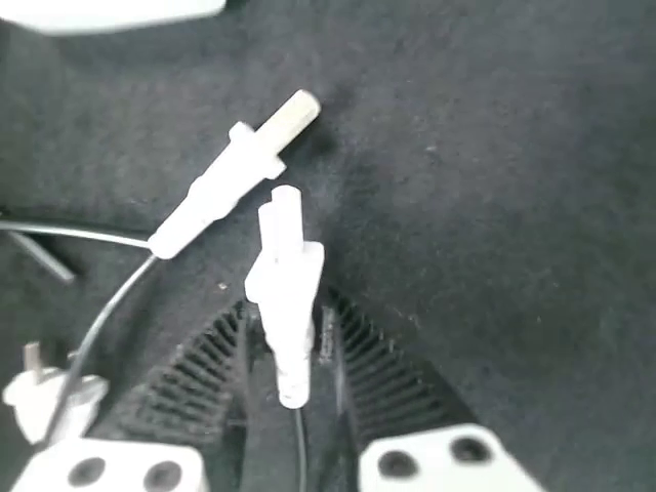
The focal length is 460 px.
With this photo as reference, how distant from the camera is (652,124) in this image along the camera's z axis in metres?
0.117

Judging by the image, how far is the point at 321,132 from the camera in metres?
0.120

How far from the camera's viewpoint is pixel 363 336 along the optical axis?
109 mm

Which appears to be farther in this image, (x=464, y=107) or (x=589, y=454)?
(x=589, y=454)

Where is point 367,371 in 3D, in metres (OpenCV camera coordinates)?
(0.010, 0.028, 0.097)

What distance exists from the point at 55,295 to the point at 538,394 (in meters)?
0.144

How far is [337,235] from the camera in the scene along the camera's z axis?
0.128 m

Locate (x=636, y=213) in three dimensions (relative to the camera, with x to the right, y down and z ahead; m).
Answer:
(0.083, -0.007, 0.123)

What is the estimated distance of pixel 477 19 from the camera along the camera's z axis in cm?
11.2

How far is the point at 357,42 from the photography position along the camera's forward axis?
114 mm

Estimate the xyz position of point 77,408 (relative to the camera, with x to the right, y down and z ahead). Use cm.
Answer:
(-7.2, 5.0, 13.7)

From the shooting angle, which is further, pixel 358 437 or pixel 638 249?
pixel 638 249

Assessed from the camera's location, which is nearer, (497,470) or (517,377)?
(497,470)

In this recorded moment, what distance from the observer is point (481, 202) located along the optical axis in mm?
124

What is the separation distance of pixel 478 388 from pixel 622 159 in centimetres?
7.4

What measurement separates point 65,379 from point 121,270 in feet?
0.121

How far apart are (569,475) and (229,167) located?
0.139 meters

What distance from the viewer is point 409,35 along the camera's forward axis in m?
0.114

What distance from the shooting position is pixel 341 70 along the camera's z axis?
0.381 feet

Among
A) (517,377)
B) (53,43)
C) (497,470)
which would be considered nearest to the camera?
(497,470)

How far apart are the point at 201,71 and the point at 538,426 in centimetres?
14.0

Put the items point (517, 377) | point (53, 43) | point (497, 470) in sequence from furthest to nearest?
point (517, 377)
point (53, 43)
point (497, 470)

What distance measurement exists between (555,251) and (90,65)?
0.429ft
